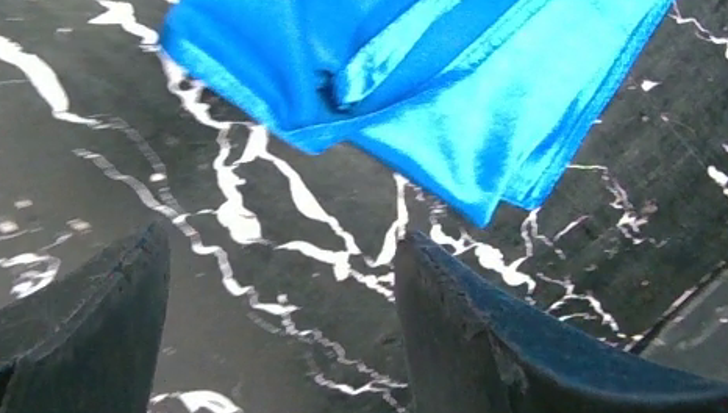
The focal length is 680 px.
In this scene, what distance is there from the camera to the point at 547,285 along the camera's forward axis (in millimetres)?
320

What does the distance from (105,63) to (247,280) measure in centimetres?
10.7

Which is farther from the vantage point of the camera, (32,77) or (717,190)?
(717,190)

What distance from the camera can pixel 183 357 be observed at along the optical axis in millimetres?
293

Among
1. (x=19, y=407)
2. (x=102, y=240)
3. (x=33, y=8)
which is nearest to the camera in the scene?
(x=19, y=407)

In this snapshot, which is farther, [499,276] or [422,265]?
[499,276]

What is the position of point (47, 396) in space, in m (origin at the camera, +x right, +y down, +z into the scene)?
(-0.036, 0.022, 0.075)

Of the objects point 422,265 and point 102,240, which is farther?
point 102,240

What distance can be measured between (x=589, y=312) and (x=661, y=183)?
0.220ft

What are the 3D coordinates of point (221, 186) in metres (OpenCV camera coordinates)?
(-0.058, -0.008, 0.267)

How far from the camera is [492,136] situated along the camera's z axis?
0.888 ft

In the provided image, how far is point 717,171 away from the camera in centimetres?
31.6

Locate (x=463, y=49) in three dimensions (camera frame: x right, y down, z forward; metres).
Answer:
(0.037, -0.060, 0.257)

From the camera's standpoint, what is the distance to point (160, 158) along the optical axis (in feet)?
0.845

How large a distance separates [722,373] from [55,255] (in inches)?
12.77

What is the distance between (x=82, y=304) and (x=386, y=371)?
23.8 centimetres

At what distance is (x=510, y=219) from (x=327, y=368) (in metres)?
0.105

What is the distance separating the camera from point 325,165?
27.4 centimetres

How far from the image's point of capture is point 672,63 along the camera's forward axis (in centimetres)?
29.1

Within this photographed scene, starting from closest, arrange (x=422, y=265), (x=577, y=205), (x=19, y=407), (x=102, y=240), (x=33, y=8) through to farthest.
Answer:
(x=19, y=407) < (x=422, y=265) < (x=33, y=8) < (x=102, y=240) < (x=577, y=205)

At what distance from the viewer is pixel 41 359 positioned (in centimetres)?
7.4

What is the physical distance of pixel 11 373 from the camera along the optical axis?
0.067m

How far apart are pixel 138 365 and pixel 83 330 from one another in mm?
33
